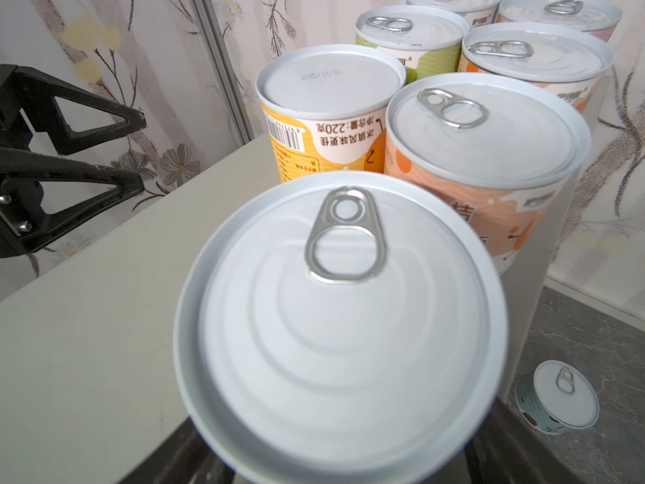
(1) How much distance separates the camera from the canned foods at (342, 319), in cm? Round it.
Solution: 6 centimeters.
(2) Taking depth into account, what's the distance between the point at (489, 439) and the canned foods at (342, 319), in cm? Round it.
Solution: 5 centimeters.
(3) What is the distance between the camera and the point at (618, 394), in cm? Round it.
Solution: 37 centimeters.
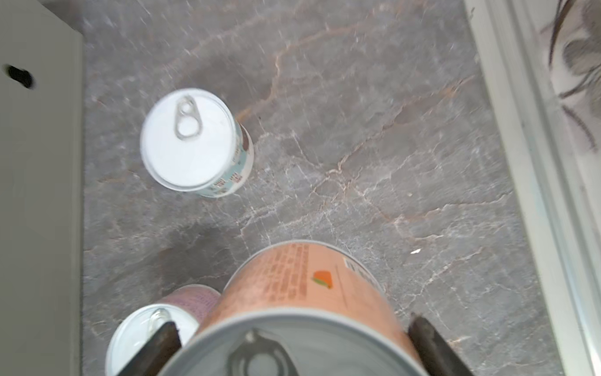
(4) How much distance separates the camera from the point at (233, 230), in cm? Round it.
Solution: 28 centimeters.
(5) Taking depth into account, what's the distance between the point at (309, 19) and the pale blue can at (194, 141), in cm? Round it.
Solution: 17 centimeters.
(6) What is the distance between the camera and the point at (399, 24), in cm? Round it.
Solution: 29 centimeters.
